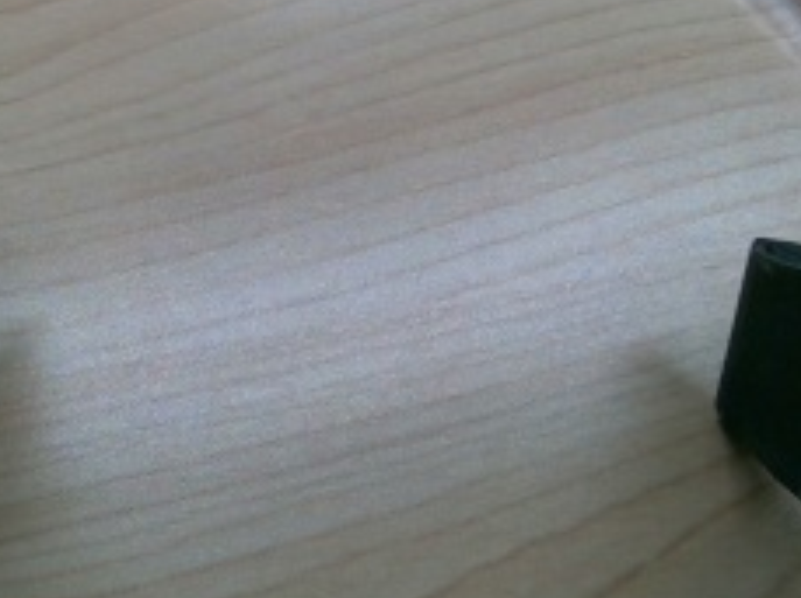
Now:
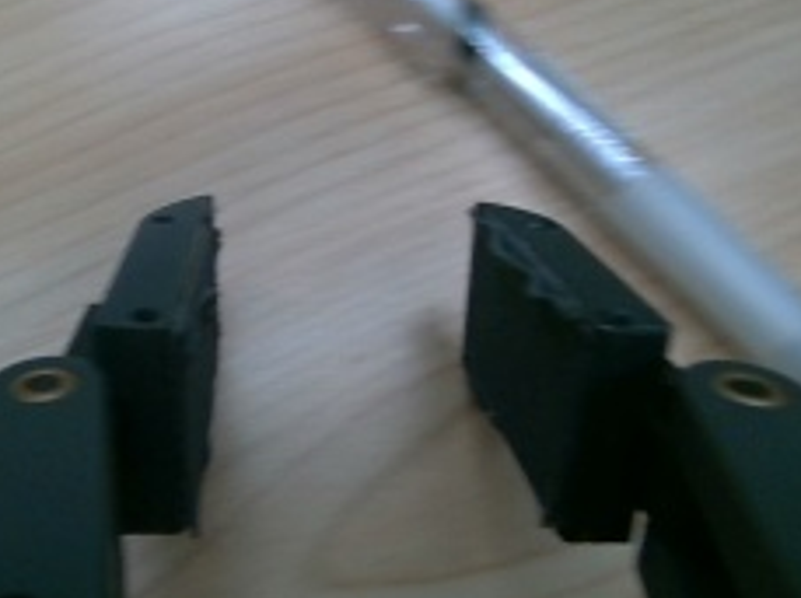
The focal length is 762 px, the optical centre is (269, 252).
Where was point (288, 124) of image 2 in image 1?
[702, 117]
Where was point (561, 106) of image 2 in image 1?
out of view
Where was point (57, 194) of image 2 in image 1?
[443, 156]
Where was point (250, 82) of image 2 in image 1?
[657, 62]
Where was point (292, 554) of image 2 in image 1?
out of view
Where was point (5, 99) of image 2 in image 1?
[383, 41]
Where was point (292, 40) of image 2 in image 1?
[705, 21]
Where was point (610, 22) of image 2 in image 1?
out of view
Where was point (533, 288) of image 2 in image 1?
on the gripper
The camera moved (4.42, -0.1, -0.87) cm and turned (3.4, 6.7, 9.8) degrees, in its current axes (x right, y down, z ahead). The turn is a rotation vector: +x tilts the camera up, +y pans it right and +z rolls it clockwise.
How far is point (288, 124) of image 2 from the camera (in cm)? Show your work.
In image 1: (702, 117)
Lens distortion: small
Corrected for the turn = (702, 117) rotated by (-3.4, -6.7, -9.8) degrees = (564, 109)
Parallax in x = 564 - 288 = 276 px
Pixels from centre = 564 - 269 = 295 px
Depth = (focal length · move right - pixels from centre · move ahead) / parallax = (762 · 4.42 - 295 · (-0.87)) / 276 = (3368.04 - (-256.65)) / 276 = 3624.69 / 276 = 13.1 cm
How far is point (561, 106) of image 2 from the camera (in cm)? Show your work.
In image 1: out of view, so can't triangulate
Depth ≈ 12.1 cm
